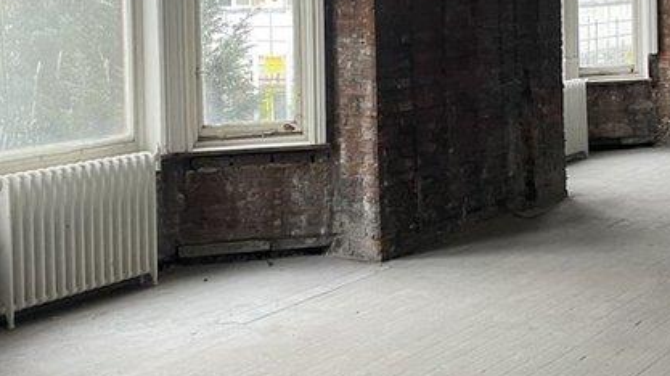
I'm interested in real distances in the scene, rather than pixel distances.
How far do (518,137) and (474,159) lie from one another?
59 cm

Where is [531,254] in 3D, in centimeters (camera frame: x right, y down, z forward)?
(116, 39, 703)

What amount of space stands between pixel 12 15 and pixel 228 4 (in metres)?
1.39

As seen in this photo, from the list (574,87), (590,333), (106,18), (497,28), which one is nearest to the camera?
(590,333)

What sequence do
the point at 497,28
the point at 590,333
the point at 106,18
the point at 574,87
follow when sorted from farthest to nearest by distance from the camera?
1. the point at 574,87
2. the point at 497,28
3. the point at 106,18
4. the point at 590,333

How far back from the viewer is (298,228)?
23.6 ft

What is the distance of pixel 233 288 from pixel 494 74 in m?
2.52

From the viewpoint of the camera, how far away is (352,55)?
6.97 m

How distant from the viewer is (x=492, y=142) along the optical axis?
7970 mm

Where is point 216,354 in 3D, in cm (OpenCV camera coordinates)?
(-51, 72, 529)

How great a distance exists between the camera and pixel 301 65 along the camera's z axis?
708cm

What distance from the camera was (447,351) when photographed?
206 inches

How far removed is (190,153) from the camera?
6873 millimetres

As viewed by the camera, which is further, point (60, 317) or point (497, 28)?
point (497, 28)

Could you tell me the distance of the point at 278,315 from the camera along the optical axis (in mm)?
5886

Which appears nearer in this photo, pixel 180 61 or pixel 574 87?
pixel 180 61

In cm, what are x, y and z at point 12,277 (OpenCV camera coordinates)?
(-153, 42, 580)

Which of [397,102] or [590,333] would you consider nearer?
[590,333]

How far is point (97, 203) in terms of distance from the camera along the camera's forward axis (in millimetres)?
6214

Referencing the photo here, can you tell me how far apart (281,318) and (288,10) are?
2.07 m

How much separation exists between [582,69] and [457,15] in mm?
4206

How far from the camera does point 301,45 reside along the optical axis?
7.06 metres

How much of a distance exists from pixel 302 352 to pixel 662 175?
5449mm
